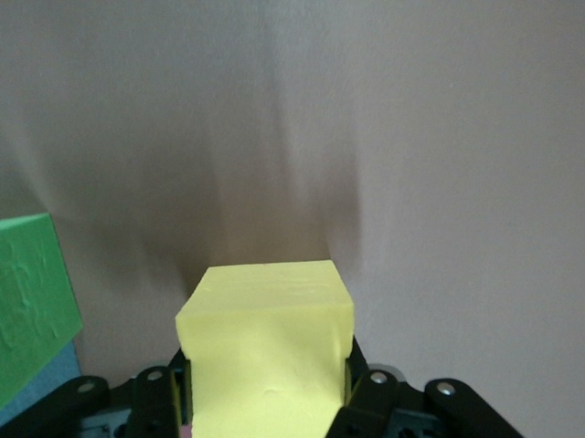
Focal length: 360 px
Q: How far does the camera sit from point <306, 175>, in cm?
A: approximately 16.7 cm
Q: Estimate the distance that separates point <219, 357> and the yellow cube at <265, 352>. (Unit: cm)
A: approximately 1.7 cm
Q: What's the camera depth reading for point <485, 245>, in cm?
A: approximately 18.2 cm
